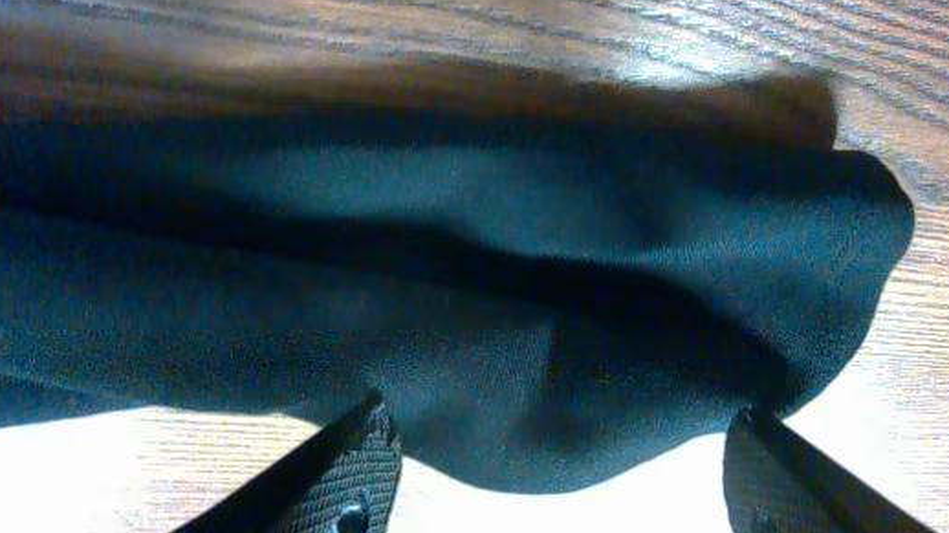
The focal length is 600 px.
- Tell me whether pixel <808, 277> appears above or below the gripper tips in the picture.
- above
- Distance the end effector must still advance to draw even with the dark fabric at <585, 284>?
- 1.0 in
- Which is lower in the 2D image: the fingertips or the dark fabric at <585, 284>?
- the fingertips
